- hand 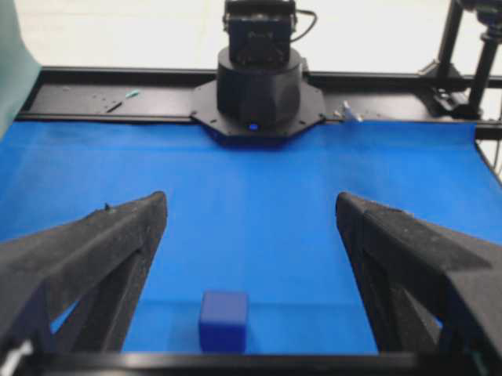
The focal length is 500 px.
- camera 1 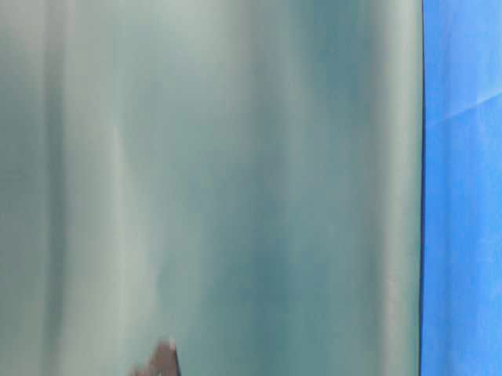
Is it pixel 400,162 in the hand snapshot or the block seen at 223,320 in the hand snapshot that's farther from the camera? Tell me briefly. Pixel 400,162 in the hand snapshot is farther.
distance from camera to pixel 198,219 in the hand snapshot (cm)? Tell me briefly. The camera is 59.6 centimetres from pixel 198,219 in the hand snapshot.
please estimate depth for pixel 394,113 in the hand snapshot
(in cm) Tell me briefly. Looks like 79.8 centimetres.
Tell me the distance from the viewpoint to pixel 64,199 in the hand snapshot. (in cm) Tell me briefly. Estimated at 62.0 centimetres.
